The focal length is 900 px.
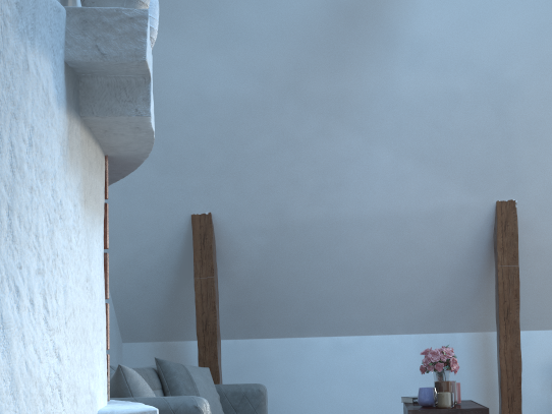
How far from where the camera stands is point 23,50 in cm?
191

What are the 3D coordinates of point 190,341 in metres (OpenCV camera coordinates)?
(-0.70, 1.10, 7.34)

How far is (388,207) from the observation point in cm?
655

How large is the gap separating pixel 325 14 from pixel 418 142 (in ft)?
3.64

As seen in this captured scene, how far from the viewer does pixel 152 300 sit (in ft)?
23.5

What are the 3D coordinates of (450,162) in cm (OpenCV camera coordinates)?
(122, -31, 633)

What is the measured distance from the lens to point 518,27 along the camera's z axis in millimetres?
5808

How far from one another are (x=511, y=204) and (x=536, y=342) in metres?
1.28

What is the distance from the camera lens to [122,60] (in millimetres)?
2129

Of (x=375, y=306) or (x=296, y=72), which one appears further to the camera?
(x=375, y=306)

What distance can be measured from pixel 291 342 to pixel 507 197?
2082 millimetres

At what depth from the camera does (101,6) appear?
221cm

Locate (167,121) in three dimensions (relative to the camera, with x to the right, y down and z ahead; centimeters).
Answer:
(-75, -59, 633)

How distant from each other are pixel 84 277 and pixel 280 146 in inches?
168

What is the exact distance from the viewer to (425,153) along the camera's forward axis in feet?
20.7

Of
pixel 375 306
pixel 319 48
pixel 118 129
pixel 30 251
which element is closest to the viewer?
pixel 30 251

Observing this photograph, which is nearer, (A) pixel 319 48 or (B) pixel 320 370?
(A) pixel 319 48

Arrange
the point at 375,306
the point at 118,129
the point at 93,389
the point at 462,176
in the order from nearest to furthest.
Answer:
the point at 93,389
the point at 118,129
the point at 462,176
the point at 375,306

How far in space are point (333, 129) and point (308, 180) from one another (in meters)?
0.44

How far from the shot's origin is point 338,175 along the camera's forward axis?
21.2 feet

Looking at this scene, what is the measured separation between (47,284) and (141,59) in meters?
0.58

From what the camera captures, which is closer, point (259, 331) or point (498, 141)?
point (498, 141)

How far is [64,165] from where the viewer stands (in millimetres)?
2078
